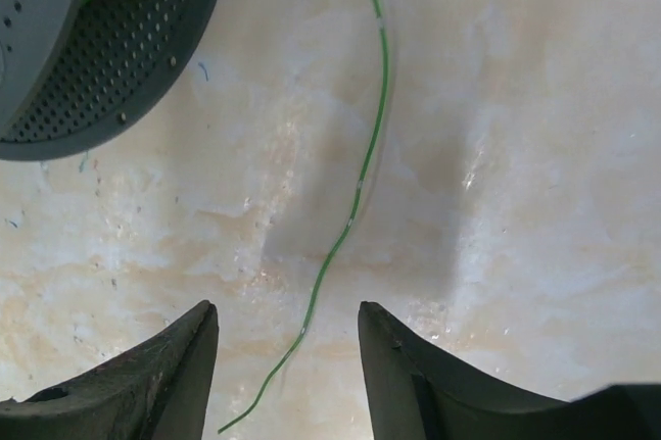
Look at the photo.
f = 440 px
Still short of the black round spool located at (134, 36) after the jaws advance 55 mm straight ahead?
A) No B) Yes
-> B
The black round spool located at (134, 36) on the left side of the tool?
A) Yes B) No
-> A
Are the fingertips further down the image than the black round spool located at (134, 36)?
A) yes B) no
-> A
